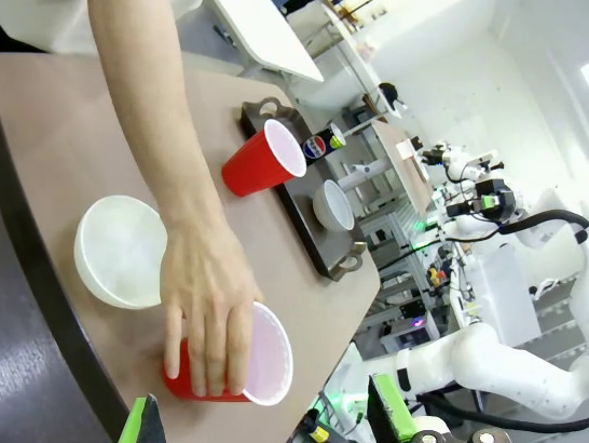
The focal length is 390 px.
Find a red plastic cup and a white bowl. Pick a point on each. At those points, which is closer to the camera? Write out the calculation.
Red plastic cup: pixel (269, 161), depth ≈ 53.9 cm
White bowl: pixel (120, 244), depth ≈ 36.1 cm
Comparison: 36.1 < 53.9
Closer to the camera: white bowl
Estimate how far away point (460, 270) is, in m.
2.471
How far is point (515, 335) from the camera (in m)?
2.132
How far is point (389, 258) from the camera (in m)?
2.355
